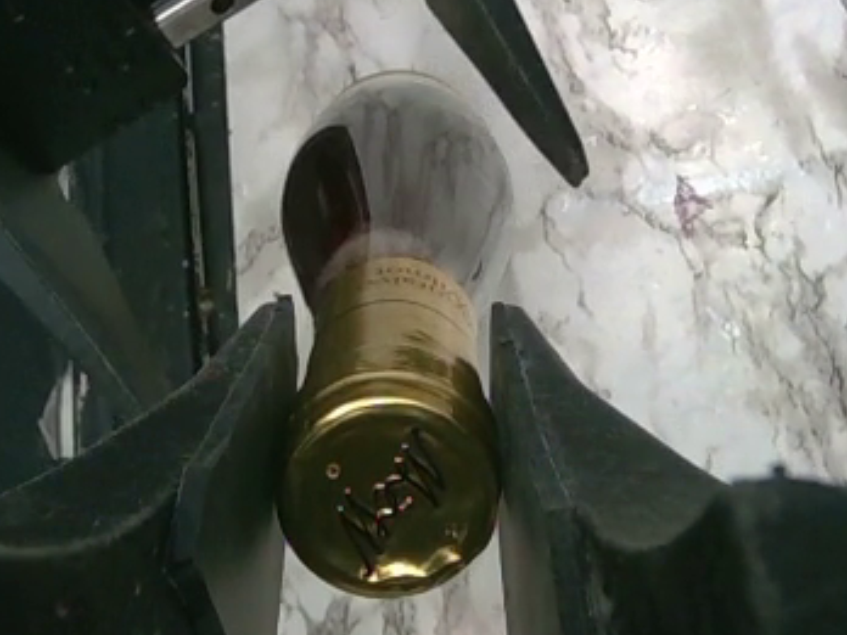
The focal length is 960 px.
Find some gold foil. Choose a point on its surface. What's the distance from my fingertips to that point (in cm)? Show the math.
Where the fingertips would meet: at (403, 327), depth ≈ 14.9 cm
Gold foil: at (388, 509), depth ≈ 11.5 cm
Forward = object depth − fingertip depth = 11.5 − 14.9 = -3.4 cm
Right of the fingertips ≈ -0.1 cm
Down from the fingertips ≈ 1.8 cm
Total distance = √(forward² + right² + down²) = √((-3.4)² + (-0.1)² + 1.8²) = 3.8 cm
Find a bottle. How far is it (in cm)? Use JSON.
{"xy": [393, 414], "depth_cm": 11.3}
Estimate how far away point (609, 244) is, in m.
0.413
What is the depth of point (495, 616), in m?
0.379
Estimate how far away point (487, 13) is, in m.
0.178
